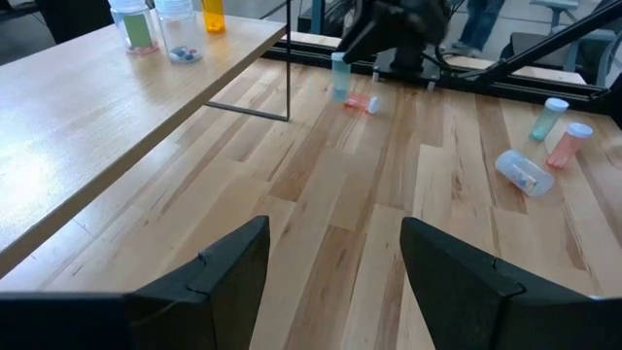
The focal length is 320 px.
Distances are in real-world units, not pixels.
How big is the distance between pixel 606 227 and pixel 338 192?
1.011ft

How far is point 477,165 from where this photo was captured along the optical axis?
43.0cm

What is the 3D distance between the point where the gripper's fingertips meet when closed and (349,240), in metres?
0.23

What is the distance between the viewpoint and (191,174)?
1.309 ft

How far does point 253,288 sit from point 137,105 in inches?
8.63

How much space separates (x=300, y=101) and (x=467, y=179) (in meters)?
0.29

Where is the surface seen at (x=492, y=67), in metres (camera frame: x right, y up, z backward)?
(0.321, 0.197, -0.559)

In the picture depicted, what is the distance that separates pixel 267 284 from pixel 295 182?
14.0 centimetres

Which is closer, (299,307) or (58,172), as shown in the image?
(58,172)

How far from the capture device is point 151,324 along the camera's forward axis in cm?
3.9

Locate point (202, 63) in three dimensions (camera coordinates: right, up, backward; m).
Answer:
(-0.107, 0.111, -0.305)

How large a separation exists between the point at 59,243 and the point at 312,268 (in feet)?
0.85

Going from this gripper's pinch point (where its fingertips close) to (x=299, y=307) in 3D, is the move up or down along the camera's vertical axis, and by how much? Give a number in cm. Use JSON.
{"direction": "down", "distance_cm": 9.6}

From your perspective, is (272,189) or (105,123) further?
(272,189)

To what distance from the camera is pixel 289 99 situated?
0.47 m

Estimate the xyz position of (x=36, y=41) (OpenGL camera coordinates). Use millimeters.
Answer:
(-2355, 1161, -2657)

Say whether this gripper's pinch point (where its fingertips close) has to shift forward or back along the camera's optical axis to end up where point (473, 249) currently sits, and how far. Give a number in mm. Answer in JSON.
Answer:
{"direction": "back", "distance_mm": 29}

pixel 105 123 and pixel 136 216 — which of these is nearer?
pixel 105 123

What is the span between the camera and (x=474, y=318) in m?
0.07

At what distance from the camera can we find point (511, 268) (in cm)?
6.9

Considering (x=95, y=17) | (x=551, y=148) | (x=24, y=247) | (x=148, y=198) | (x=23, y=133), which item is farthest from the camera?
(x=95, y=17)

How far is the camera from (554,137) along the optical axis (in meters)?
0.49

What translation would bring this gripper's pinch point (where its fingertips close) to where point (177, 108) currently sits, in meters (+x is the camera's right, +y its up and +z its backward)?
(-0.115, 0.073, -0.133)

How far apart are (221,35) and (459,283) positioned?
1.218 ft

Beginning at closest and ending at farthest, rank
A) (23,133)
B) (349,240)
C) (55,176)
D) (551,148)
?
1. (55,176)
2. (23,133)
3. (349,240)
4. (551,148)

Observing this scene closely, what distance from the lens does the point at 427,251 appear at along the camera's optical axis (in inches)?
3.43

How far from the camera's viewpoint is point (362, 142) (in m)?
0.46
